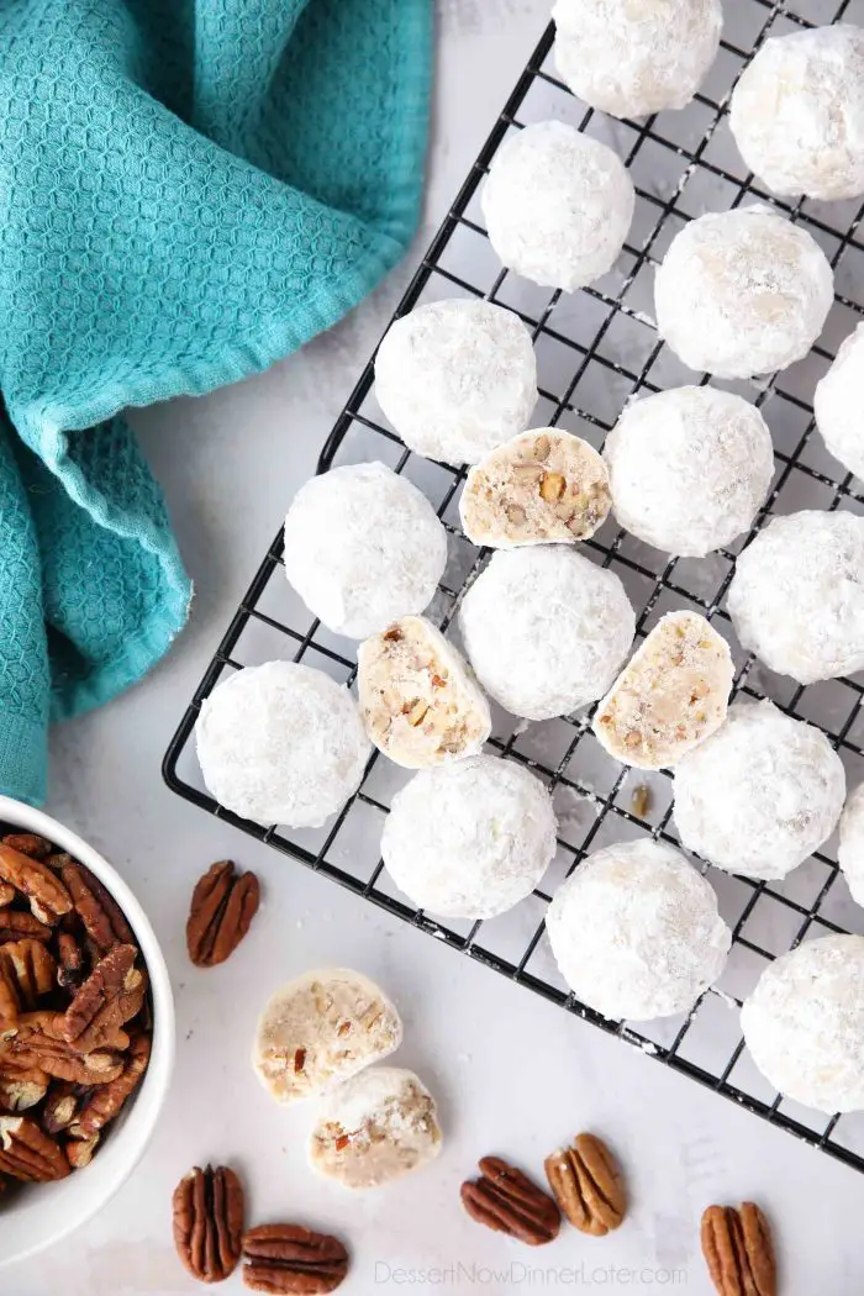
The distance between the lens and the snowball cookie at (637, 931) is 0.416 metres.
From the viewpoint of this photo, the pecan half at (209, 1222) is 0.462 metres away.
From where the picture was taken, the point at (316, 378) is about 0.464 metres away.
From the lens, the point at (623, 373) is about 0.444 metres away.
